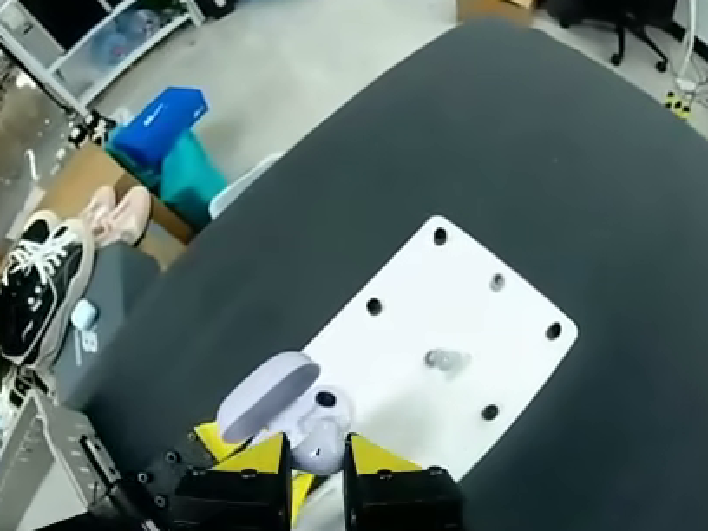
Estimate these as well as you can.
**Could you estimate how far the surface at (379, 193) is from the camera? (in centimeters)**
roughly 34.4 centimeters

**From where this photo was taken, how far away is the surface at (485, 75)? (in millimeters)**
roughly 389 millimeters

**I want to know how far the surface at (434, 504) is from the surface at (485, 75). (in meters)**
roughly 0.454 meters

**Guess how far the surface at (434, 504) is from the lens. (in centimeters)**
roughly 7.2 centimeters

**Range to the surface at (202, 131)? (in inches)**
roughly 64.6 inches

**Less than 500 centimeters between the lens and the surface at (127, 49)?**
yes

